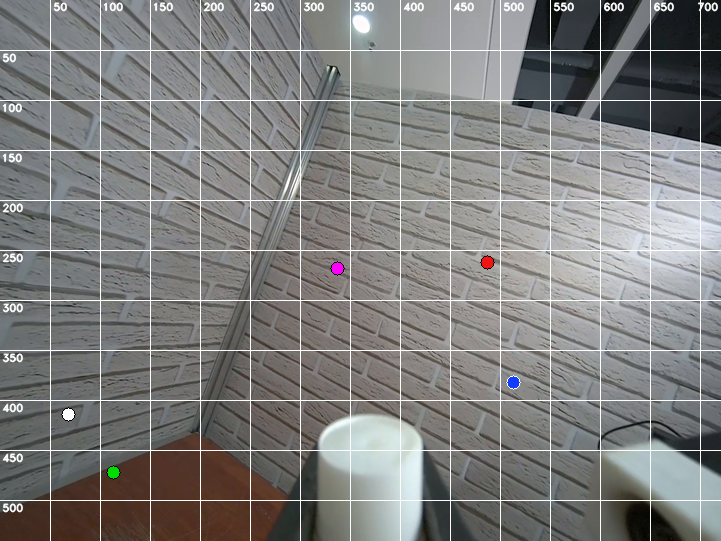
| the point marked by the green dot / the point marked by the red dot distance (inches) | 31.9 |
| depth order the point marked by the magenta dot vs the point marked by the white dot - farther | point marked by the magenta dot |
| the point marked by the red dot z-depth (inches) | 25.3 |
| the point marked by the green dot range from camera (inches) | 21.9 |
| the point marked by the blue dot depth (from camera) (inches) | 23.6 |
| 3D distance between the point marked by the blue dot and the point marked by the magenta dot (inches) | 17.8 |
